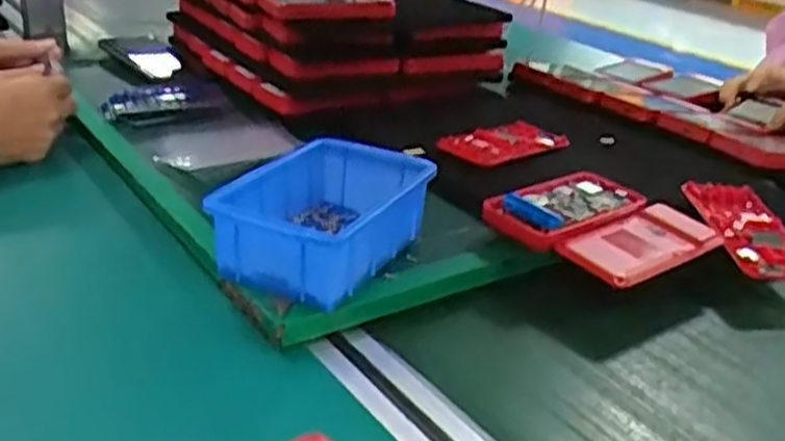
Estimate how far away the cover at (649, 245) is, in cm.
56.6
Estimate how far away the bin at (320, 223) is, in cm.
54.1
